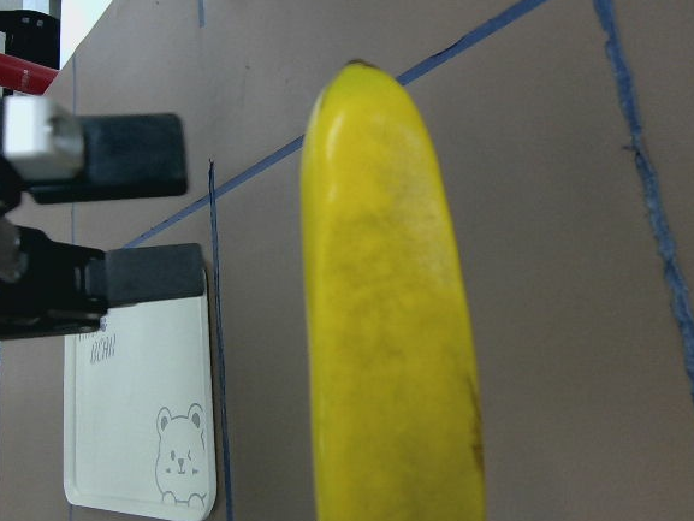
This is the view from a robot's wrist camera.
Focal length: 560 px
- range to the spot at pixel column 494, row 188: 34 cm
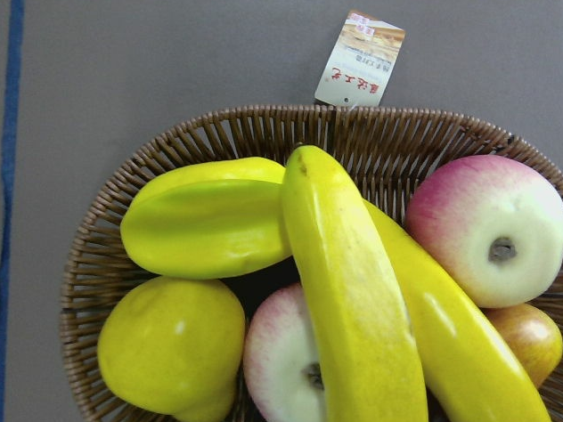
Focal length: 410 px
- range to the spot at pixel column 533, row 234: 19 cm
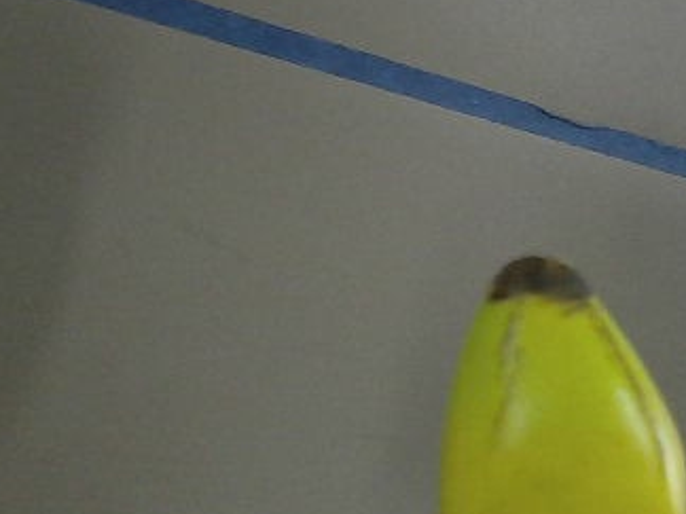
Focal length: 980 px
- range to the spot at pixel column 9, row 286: 29 cm
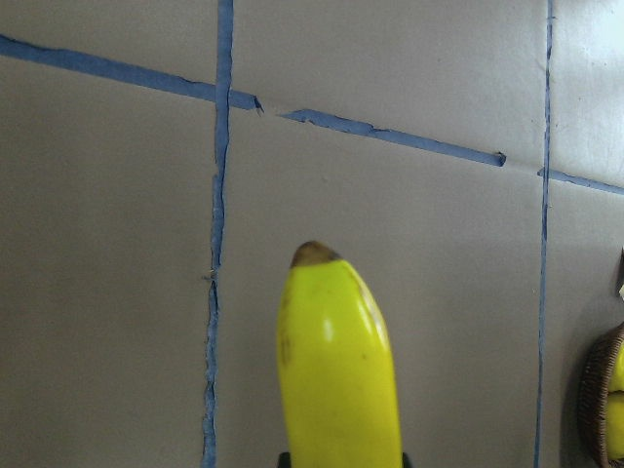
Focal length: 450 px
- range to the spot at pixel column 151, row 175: 25 cm
